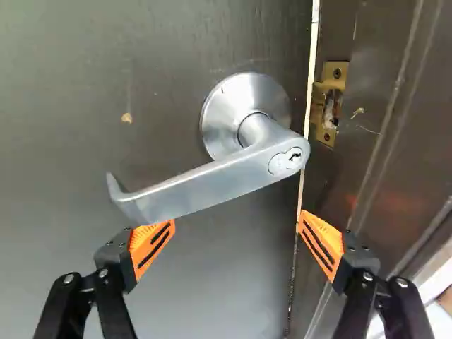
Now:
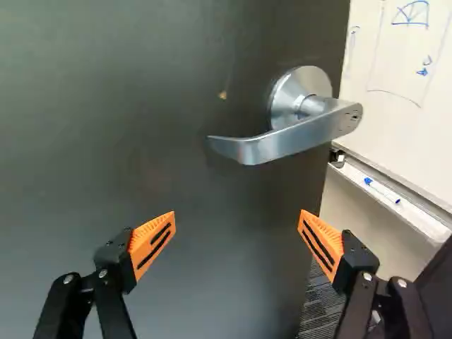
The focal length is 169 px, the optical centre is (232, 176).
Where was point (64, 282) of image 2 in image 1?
on the gripper
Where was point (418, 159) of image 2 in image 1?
hidden
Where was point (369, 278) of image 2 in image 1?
on the gripper
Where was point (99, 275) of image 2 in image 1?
on the gripper
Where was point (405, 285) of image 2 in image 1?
on the gripper
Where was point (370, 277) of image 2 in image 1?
on the gripper
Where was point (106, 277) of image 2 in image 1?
on the gripper
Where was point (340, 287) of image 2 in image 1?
on the gripper
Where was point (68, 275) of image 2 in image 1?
on the gripper
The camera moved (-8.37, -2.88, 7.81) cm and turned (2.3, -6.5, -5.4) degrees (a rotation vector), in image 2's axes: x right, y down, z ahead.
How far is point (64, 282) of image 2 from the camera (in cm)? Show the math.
Same point in image 1: it moves with the camera, so can't triangulate
Estimated depth ≈ 9.7 cm
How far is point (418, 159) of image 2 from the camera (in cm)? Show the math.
Same point in image 1: hidden, so can't triangulate
Estimated depth ≈ 47.0 cm
